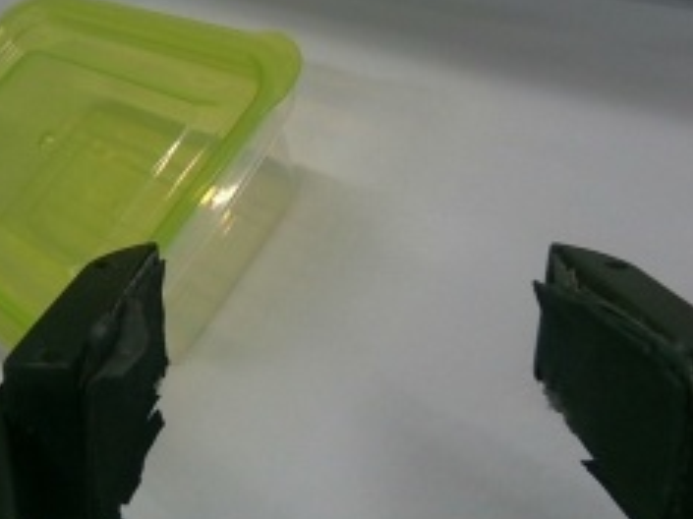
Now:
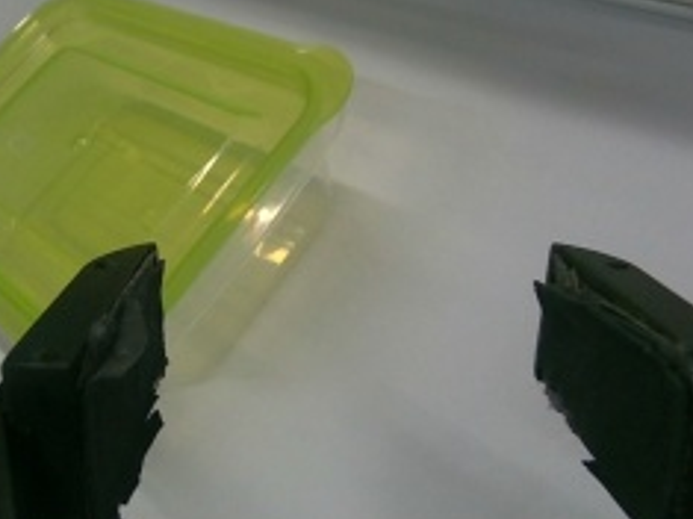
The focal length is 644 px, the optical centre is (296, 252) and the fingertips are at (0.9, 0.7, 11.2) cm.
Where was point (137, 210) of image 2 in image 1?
[109, 205]
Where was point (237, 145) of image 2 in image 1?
[195, 133]
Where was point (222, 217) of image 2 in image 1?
[181, 202]
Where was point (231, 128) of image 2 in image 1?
[189, 117]
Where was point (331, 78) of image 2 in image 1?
[281, 62]
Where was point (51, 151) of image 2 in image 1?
[23, 152]
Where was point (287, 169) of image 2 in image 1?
[242, 152]
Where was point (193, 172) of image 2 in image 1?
[154, 161]
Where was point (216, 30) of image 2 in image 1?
[169, 24]
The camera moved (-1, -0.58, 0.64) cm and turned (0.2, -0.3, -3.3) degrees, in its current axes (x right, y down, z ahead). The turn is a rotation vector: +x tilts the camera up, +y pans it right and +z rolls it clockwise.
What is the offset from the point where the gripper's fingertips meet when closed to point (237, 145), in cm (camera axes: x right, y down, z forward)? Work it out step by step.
Match in image 1: (195, 133)
Lens distortion: small
With the camera's turn undone = (195, 133) rotated by (-0.2, 0.3, 3.3) degrees = (205, 130)
Parallax in x = 205 - 237 = -32 px
Pixels from centre = 205 - 296 = -91 px
Depth = (focal length * move right - pixels from centre * move ahead) / parallax = (644 * (-1) - (-91) * 0.64) / (-32) = (-644 - (-58.24)) / (-32) = -585.76 / (-32) = 18.3 cm
Right of the camera = (x - centre x) * depth / focal length = (237 - 296) * 18.3 / 644 = -1.7 cm
Down from the camera = (y - centre y) * depth / focal length = (145 - 252) * 18.3 / 644 = -3.0 cm
From the fingertips = (right, down, depth) - fingertips = (-1.7, -3.0, 18.3) - (0.9, 0.7, 11.2) = (-2.6, -3.7, 7.1) cm
Between the fingers? no
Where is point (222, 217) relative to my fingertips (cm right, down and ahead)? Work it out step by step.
Match in image 1: (181, 202)
Lens distortion: small
With the camera's turn undone = (181, 202) rotated by (-0.2, 0.3, 3.3) degrees = (188, 198)
Parallax in x = 188 - 222 = -34 px
Pixels from centre = 188 - 296 = -108 px
Depth = (focal length * move right - pixels from centre * move ahead) / parallax = (644 * (-1) - (-108) * 0.64) / (-34) = (-644 - (-69.12)) / (-34) = -574.88 / (-34) = 16.9 cm
Right of the camera = (x - centre x) * depth / focal length = (222 - 296) * 16.9 / 644 = -1.9 cm
Down from the camera = (y - centre y) * depth / focal length = (217 - 252) * 16.9 / 644 = -0.9 cm
From the fingertips = (right, down, depth) - fingertips = (-1.9, -0.9, 16.9) - (0.9, 0.7, 11.2) = (-2.8, -1.6, 5.7) cm
Between the fingers? no
